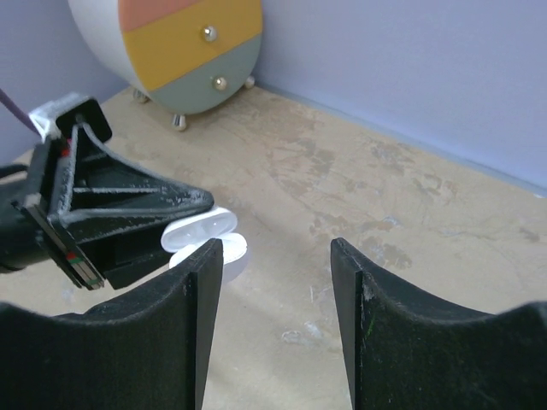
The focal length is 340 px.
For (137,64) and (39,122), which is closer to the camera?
(39,122)

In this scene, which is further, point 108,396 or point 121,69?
point 121,69

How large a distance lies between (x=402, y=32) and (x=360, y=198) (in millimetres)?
222

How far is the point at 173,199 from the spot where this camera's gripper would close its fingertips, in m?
0.08

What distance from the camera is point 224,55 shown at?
51.2 cm

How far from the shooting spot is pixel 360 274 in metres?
0.10

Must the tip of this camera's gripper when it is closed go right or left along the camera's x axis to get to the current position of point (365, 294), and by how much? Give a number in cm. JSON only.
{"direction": "right", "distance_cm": 2.4}

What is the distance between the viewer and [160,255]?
0.21 m

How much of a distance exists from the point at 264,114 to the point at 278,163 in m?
0.12

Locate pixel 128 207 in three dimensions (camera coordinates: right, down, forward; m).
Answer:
(-0.087, -0.001, 0.194)

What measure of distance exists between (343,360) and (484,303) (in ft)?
0.54

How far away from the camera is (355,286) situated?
0.10 metres

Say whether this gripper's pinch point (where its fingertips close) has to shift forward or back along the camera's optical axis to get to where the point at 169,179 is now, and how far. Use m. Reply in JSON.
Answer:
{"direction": "forward", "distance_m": 0.063}

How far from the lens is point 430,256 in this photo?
39.0 centimetres

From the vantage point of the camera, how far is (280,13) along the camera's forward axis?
525mm

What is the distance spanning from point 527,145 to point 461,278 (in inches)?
8.08

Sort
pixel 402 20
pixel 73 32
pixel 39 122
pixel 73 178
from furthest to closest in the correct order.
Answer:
pixel 73 32, pixel 402 20, pixel 39 122, pixel 73 178

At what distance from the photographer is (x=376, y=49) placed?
468 mm

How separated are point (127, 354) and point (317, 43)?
0.55 meters

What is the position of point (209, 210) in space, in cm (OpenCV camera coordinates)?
(-4.2, 0.1, 20.3)

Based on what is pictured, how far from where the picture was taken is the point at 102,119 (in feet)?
0.93

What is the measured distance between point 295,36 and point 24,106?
465 mm

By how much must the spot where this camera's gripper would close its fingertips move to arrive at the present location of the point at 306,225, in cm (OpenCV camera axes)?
(3.6, 0.5, 27.8)

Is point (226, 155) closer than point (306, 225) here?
No

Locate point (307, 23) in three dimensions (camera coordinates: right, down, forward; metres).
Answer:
(0.043, -0.284, 0.508)

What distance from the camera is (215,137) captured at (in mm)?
542

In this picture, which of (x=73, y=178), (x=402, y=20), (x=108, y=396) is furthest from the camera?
(x=402, y=20)
